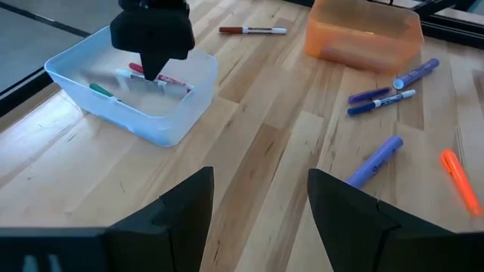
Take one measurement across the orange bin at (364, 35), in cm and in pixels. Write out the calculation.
Physical span: about 17.9 cm
Edges: (308, 23), (421, 46)
Span in the image = sqrt((421 - 308)^2 + (46 - 23)^2) = 115 px
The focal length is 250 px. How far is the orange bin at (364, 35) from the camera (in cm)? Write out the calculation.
Depth = focal length * physical span / span in the image = 250 * 17.9 / 115 = 38.9 cm
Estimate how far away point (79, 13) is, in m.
2.29
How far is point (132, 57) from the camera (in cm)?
39.6
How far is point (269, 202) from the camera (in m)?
0.28
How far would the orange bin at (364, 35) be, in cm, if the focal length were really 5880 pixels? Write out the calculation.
Depth = focal length * physical span / span in the image = 5880 * 17.9 / 115 = 915.2 cm
